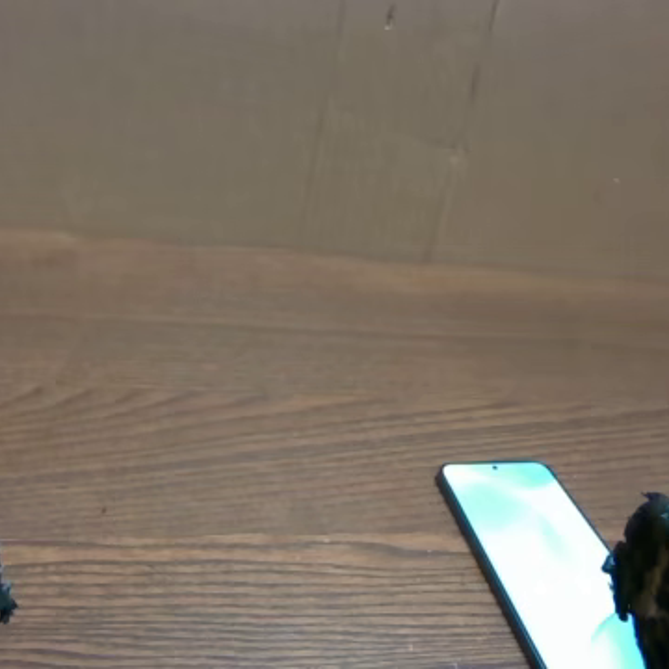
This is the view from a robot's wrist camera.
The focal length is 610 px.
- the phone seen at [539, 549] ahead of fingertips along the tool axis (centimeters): 16.7
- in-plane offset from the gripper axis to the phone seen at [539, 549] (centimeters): right by 13.1 and down by 17.0
